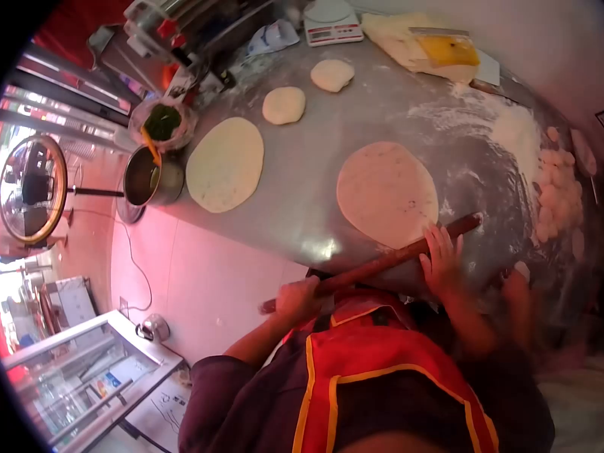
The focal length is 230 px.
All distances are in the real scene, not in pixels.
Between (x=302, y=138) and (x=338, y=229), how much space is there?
224mm

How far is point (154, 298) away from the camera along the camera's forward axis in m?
1.45

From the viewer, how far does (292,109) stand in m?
0.49

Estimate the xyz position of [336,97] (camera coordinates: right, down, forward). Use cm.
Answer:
(7.5, -30.9, 49.0)

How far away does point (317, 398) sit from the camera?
17.6 cm

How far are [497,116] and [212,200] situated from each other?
0.81 metres

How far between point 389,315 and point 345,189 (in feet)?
0.94

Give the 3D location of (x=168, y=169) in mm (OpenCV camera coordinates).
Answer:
(-346, -144, 511)

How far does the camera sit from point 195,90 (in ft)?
1.76

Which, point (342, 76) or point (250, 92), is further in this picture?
point (250, 92)

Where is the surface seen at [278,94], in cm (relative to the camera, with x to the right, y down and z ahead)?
(-6.5, -31.4, 48.9)

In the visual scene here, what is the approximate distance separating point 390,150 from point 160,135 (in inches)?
24.99

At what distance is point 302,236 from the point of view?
51.8cm

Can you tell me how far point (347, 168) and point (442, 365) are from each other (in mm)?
415

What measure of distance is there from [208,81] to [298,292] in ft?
1.81

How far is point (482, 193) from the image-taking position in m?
0.45

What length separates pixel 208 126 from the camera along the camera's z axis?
0.54m

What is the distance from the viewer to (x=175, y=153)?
1.772ft

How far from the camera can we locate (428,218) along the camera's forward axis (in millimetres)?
467
